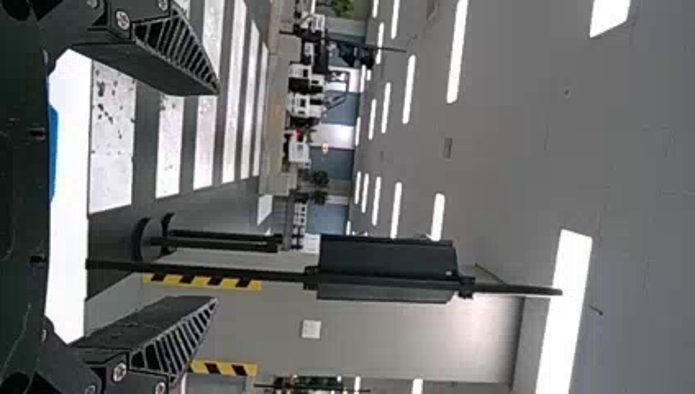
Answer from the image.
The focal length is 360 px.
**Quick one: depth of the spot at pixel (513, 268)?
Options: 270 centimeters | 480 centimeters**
270 centimeters

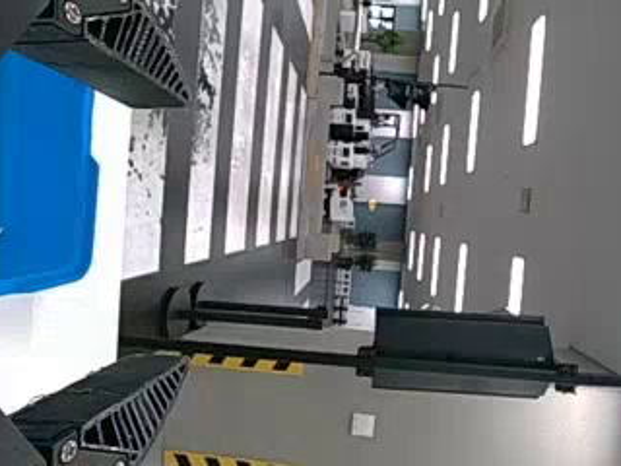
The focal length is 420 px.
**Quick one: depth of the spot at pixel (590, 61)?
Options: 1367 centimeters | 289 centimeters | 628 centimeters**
289 centimeters

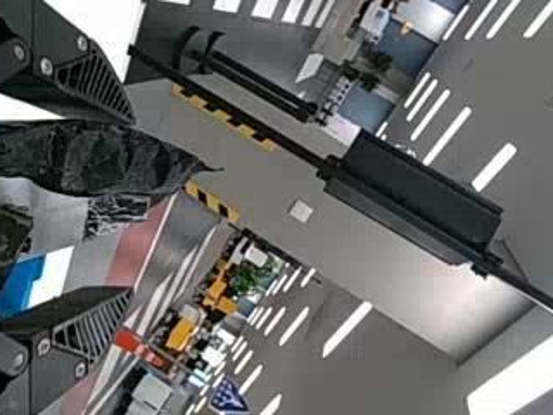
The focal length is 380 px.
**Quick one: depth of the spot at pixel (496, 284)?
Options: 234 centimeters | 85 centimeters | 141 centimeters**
234 centimeters

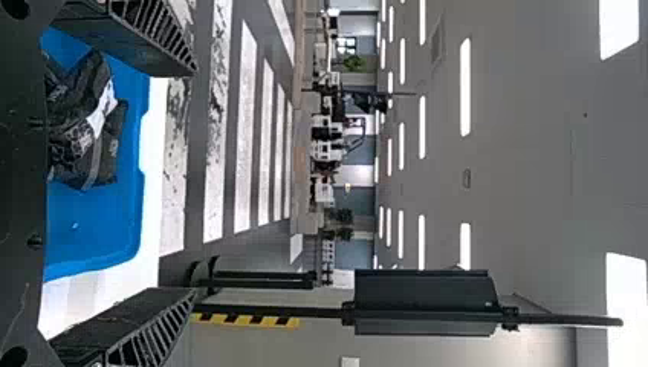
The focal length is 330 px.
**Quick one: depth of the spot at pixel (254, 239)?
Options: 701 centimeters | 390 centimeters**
390 centimeters

